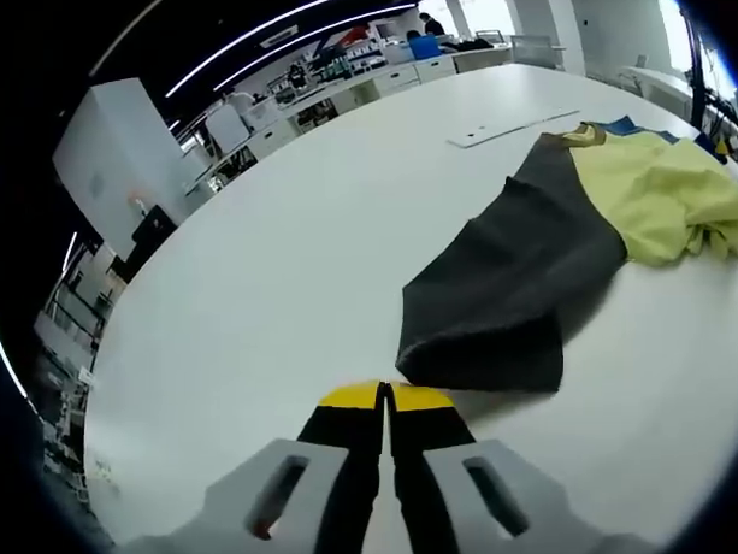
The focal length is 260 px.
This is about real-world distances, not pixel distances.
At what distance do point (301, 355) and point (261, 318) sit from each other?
0.084m

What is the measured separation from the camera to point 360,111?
0.679 m

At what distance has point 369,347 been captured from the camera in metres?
0.194

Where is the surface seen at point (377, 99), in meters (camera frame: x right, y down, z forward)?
(0.053, -1.557, 1.840)

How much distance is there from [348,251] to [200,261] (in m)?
0.408

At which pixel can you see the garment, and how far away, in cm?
[550, 257], 15.5 cm

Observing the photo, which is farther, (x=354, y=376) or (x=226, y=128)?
(x=226, y=128)

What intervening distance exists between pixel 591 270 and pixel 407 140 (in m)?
0.360

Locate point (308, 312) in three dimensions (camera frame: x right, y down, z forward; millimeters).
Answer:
(-59, 35, 244)

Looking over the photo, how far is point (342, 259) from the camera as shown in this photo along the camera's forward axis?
26.4 centimetres

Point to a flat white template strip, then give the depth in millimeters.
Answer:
(514,127), 301 millimeters

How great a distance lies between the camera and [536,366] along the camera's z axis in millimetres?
121

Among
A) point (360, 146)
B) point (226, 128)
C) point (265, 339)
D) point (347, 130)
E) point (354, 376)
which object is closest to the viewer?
point (354, 376)

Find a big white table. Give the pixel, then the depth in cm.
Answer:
(263, 269), 32.9 cm

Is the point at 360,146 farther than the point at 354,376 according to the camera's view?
Yes

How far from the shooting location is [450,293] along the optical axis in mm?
176

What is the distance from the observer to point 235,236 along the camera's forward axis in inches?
17.69

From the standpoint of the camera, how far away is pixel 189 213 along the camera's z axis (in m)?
1.893

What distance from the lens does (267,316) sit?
0.268 meters

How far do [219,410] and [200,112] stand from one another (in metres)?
5.955
